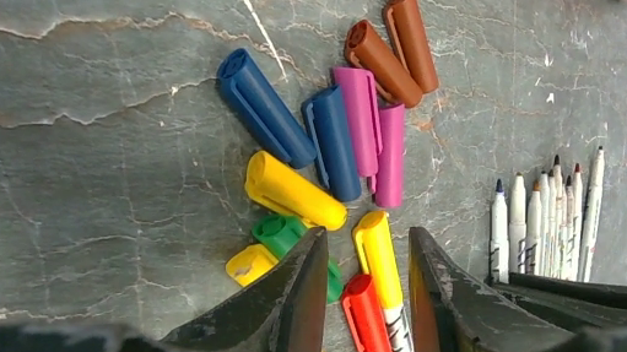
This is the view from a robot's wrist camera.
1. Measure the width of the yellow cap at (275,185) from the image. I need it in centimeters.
1.4 cm
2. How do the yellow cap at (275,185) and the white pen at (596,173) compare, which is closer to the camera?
the yellow cap
